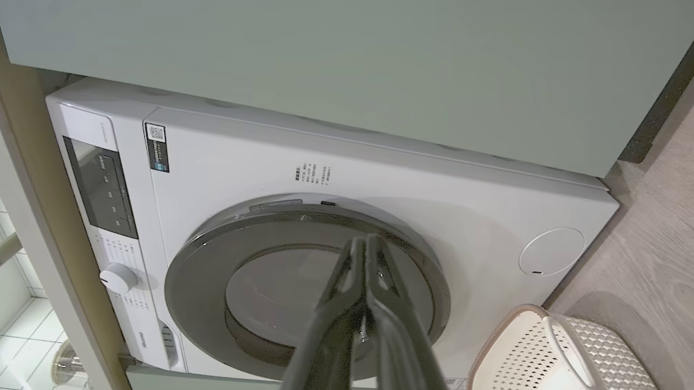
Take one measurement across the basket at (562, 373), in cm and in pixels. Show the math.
Real size ≈ 28.8 cm
Endpoints: (470, 373), (646, 373)
Apparent size = 646 - 470 = 176 px
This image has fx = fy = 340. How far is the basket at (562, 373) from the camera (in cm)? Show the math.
Distance from the camera = focal length · real size / apparent size = 340 · 28.8 / 176 = 55.6 cm
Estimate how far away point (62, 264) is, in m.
0.53
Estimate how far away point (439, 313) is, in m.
0.58
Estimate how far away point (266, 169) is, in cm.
44.9
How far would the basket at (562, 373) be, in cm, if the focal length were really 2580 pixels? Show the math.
Distance from the camera = focal length · real size / apparent size = 2580 · 28.8 / 176 = 422.2 cm
